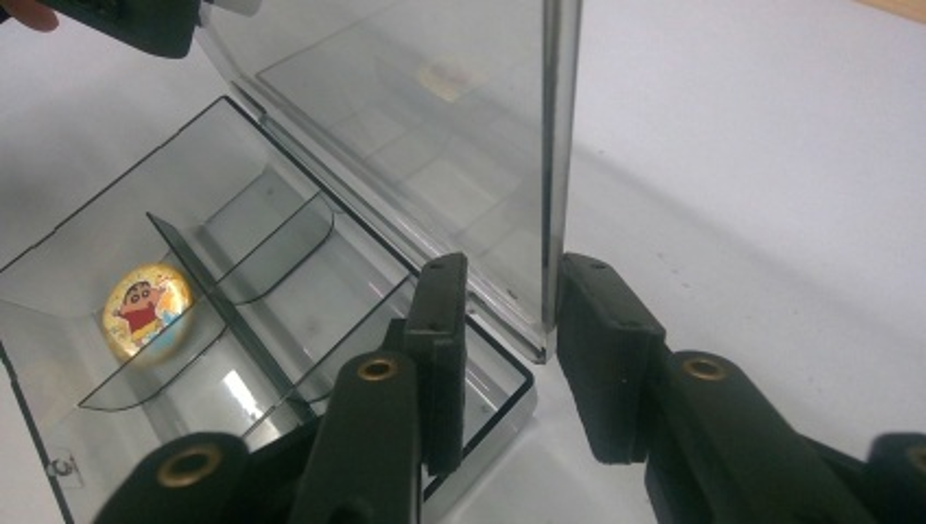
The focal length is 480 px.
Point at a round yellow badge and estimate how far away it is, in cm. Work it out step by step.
Position in the image: (149, 300)
Endpoints: (147, 265), (147, 363)
Size in pixels = 363 - 265 = 98 px
Actual size ≈ 4.3 cm
Distance from the camera = focal length * actual size / size in pixels = 480 * 4.3 / 98 = 21.1 cm
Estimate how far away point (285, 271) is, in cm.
21.2
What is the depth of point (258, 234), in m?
0.225
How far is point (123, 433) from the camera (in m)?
0.185
